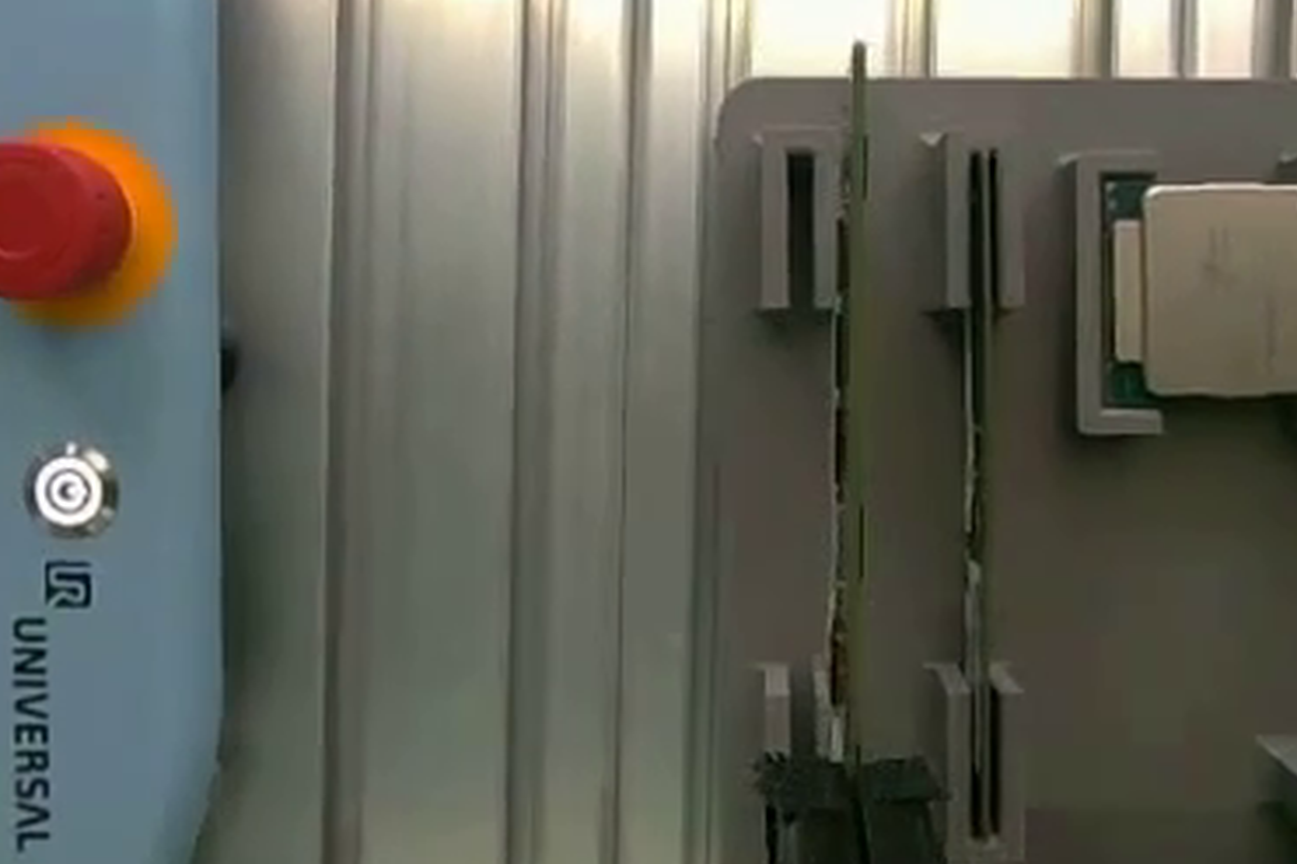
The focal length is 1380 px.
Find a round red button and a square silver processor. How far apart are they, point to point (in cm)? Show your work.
Round red button: at (36, 222), depth ≈ 23.6 cm
Square silver processor: at (1239, 316), depth ≈ 27.9 cm
Difference across the image ≈ 22.2 cm
Depth difference = 27.9 - 23.6 = 4.3 cm
Distance = √(difference across the image² + depth difference²) = √(22.2² + 4.3²) = 22.6 cm
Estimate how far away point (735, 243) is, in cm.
29.0
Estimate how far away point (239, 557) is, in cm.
29.5
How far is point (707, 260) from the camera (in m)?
0.299
